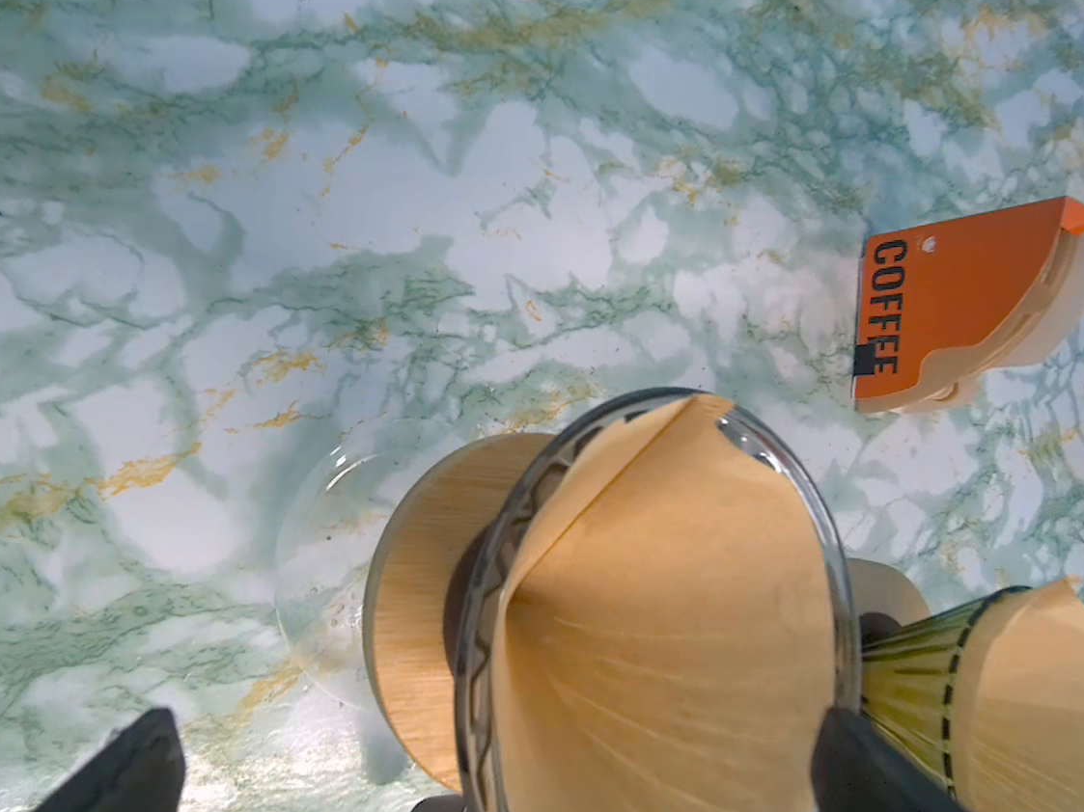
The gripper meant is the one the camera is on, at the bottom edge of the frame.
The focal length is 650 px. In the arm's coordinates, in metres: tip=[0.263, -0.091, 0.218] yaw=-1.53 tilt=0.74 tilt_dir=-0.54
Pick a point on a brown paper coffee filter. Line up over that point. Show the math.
Brown paper coffee filter: at (660, 654)
Going straight down, the gripper lands at: (271, 557)
Offset right in the image ≈ 0.081 m
Offset up in the image ≈ -0.011 m
Image right, in the arm's axes = (cos(yaw), sin(yaw)) = (cos(-1.53), sin(-1.53)) = (0.041, -0.999)
Image up, in the arm's axes = (-sin(yaw), cos(yaw)) = (0.999, 0.041)
Move = offset right × image right + offset up × image up = 0.081 × (0.041, -0.999) + (-0.011) × (0.999, 0.041) = (-0.008, -0.081) m
Goal = tip + move = (0.263, -0.091) + (-0.008, -0.081) = (0.255, -0.172) m
Distance to move = √((-0.008)² + (-0.081)²) = 0.081 m
Lined up before the move (within 0.02 m)? 0.081 ≥ 0.02, so no
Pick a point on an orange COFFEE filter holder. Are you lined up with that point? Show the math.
Orange COFFEE filter holder: at (951, 305)
Going straight down, the gripper lands at: (271, 557)
Offset right in the image ≈ 0.390 m
Offset up in the image ≈ 0.126 m
Image right, in the arm's axes = (cos(yaw), sin(yaw)) = (cos(-1.53), sin(-1.53)) = (0.041, -0.999)
Image up, in the arm's axes = (-sin(yaw), cos(yaw)) = (0.999, 0.041)
Move = offset right × image right + offset up × image up = 0.390 × (0.041, -0.999) + 0.126 × (0.999, 0.041) = (0.142, -0.384) m
Goal = tip + move = (0.263, -0.091) + (0.142, -0.384) = (0.405, -0.475) m
Distance to move = √(0.142² + (-0.384)²) = 0.409 m
Lined up (within 0.02 m)? 0.409 ≥ 0.02, so no
